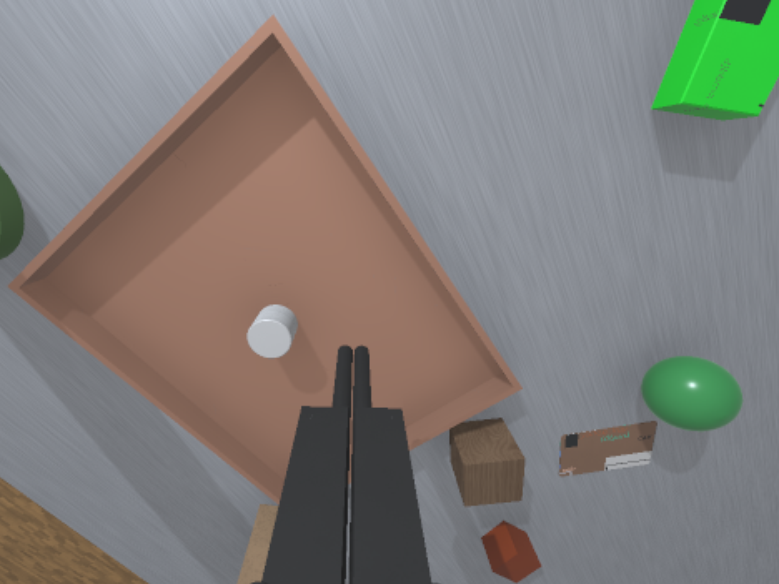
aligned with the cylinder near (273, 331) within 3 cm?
no
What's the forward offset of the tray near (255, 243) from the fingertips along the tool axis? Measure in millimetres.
85
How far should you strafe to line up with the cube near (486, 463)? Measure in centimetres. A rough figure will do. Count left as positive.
-10
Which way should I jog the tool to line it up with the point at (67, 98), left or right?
left
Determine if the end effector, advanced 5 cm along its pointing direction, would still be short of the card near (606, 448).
yes
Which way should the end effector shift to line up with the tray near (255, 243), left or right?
left
